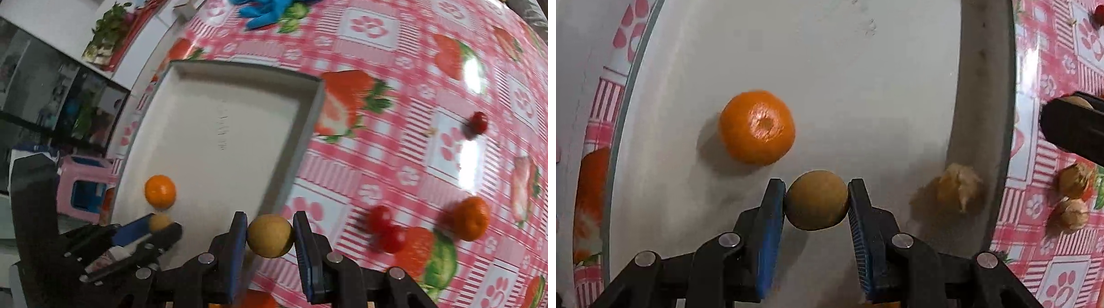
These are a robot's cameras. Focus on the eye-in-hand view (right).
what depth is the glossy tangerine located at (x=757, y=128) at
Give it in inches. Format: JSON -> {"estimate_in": 5.0}
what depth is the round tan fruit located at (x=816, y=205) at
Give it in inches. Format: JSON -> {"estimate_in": 4.1}
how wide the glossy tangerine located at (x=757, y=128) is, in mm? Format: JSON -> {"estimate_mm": 36}
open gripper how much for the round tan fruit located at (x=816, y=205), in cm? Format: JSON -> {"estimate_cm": 2.5}
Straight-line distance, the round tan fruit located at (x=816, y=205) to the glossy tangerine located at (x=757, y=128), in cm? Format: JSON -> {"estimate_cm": 4.6}
